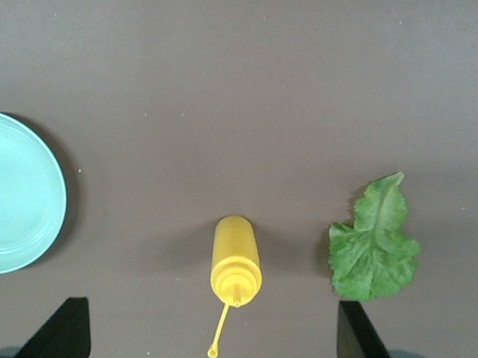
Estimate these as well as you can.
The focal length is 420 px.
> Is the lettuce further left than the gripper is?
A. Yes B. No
B
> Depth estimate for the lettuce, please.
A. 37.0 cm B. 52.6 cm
B
